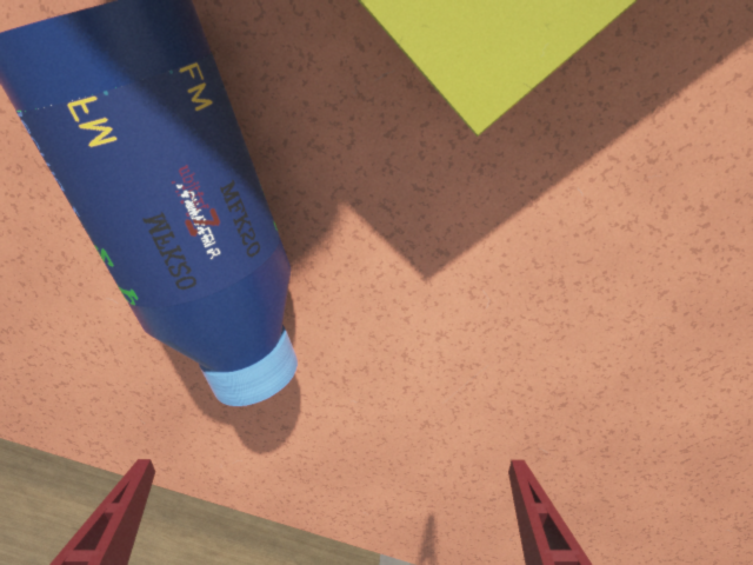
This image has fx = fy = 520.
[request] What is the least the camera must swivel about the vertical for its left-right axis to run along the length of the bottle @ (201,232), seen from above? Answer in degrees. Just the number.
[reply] 77
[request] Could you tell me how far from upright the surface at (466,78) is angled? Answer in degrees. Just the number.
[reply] 90
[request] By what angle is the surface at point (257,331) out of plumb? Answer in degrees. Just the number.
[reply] 38
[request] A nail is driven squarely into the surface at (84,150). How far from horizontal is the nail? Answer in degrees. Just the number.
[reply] 90
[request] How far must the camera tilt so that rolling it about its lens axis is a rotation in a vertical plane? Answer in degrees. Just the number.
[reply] 57
